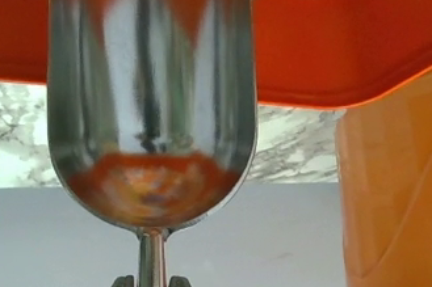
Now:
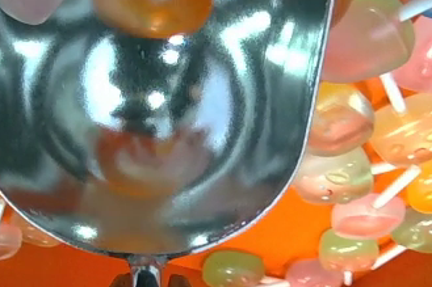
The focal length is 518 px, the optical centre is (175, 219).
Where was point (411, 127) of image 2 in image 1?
out of view
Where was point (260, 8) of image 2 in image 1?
out of view
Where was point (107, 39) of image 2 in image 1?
out of view
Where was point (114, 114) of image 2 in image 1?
out of view
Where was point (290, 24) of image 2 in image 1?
out of view
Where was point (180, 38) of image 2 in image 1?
out of view
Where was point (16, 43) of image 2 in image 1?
out of view
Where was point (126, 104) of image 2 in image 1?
out of view
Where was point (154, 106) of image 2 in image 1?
out of view
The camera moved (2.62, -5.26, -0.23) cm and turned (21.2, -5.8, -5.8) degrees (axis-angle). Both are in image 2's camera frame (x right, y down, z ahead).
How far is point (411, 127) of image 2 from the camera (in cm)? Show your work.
In image 1: out of view, so can't triangulate
Estimated depth: about 12.9 cm
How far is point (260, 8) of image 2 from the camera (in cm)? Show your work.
In image 1: out of view, so can't triangulate
Estimated depth: about 9.3 cm
